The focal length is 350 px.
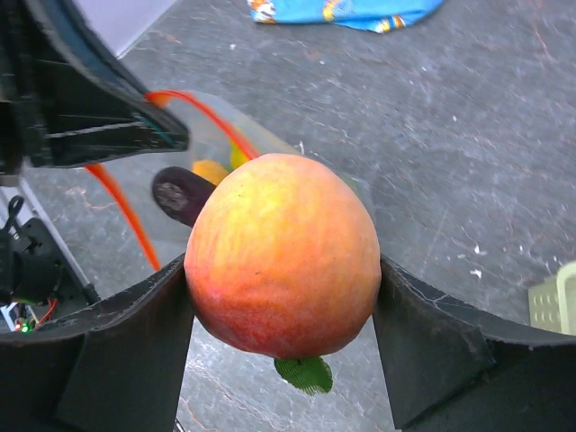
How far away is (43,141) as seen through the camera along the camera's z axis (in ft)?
0.57

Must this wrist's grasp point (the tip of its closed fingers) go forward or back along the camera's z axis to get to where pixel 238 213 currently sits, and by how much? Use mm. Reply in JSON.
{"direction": "back", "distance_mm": 41}

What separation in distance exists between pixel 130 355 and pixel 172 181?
0.21 meters

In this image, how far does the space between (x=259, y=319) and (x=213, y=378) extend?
1.111 feet

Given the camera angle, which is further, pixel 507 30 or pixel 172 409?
pixel 507 30

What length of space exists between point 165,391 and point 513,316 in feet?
1.18

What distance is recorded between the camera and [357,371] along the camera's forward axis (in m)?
0.36

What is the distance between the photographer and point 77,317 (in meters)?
0.08

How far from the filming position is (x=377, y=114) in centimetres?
44.0

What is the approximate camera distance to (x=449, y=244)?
0.38m

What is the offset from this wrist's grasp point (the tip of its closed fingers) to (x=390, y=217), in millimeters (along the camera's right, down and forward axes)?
(119, -17, 252)

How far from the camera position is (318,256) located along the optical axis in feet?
0.34

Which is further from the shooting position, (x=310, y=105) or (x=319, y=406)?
(x=310, y=105)

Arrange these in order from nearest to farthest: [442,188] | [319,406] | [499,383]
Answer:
[499,383] → [319,406] → [442,188]

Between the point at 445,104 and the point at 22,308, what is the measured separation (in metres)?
0.61

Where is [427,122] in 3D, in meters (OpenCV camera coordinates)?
(0.169, -0.114, 0.422)

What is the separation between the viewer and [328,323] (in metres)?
0.11

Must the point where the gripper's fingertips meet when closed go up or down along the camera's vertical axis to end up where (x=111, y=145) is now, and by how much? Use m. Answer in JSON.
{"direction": "up", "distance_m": 0.058}

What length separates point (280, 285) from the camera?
102 millimetres

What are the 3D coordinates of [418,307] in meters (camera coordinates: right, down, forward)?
(0.035, 0.024, 0.093)

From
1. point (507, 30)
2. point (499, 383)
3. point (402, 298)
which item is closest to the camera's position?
point (499, 383)

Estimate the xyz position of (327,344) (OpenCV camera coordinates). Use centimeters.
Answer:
(1.2, 4.0, 11.0)

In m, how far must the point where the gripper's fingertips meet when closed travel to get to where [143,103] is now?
0.12

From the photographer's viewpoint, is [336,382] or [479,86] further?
[479,86]

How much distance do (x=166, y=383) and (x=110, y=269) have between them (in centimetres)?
41.5

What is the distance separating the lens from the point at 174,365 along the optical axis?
111mm

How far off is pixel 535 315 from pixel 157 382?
0.35 meters
